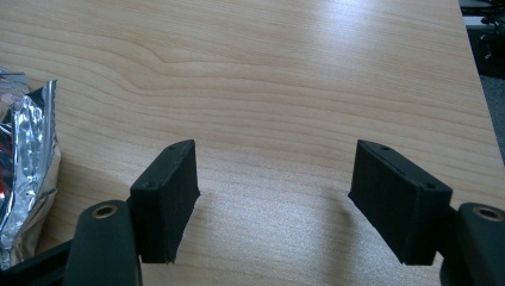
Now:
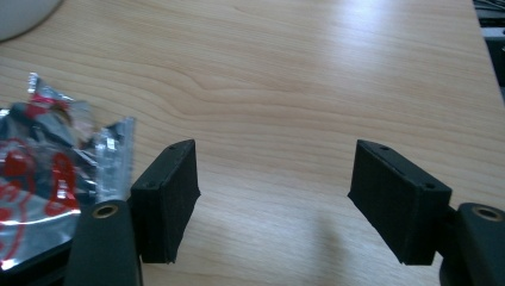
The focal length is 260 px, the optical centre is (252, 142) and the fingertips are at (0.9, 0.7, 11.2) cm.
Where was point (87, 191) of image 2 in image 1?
[12, 171]
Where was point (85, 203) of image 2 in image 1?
[10, 186]
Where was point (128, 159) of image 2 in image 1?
[51, 130]
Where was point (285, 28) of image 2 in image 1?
out of view
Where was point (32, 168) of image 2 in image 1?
out of view
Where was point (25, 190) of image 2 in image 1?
out of view
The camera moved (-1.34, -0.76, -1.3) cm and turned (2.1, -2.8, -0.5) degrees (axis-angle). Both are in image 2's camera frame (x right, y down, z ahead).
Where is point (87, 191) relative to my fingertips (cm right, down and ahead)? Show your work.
Match in image 1: (12, 171)
Lens distortion: small
Without the rotation = (12, 171) rotated by (-2.1, 2.8, 0.5) degrees = (33, 177)
Shift in x = 33 - 87 = -54 px
Pixels from centre = 33 - 252 = -219 px
Depth = (focal length · move right - pixels from centre · move ahead) / shift = (260 · (-1.34) - (-219) · (-1.3)) / (-54) = (-348.4 - 284.7) / (-54) = -633.1 / (-54) = 11.7 cm
Right of the camera = (x - centre x) · depth / focal length = (87 - 252) · 11.7 / 260 = -7.4 cm
Down from the camera = (y - centre y) · depth / focal length = (191 - 142) · 11.7 / 260 = 2.2 cm
Offset = (right, down, depth) - fingertips = (-7.4, 2.2, 11.7) - (0.9, 0.7, 11.2) = (-8.3, 1.5, 0.5) cm
Between the fingers? no
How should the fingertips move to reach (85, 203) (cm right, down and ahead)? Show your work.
Match in image 1: (10, 186)
Lens distortion: small
Without the rotation = (10, 186) rotated by (-2.1, 2.8, 0.5) degrees = (31, 192)
Shift in x = 31 - 85 = -54 px
Pixels from centre = 31 - 252 = -221 px
Depth = (focal length · move right - pixels from centre · move ahead) / shift = (260 · (-1.34) - (-221) · (-1.3)) / (-54) = (-348.4 - 287.3) / (-54) = -635.7 / (-54) = 11.8 cm
Right of the camera = (x - centre x) · depth / focal length = (85 - 252) · 11.8 / 260 = -7.6 cm
Down from the camera = (y - centre y) · depth / focal length = (203 - 142) · 11.8 / 260 = 2.8 cm
Offset = (right, down, depth) - fingertips = (-7.6, 2.8, 11.8) - (0.9, 0.7, 11.2) = (-8.5, 2.1, 0.6) cm
Between the fingers? no
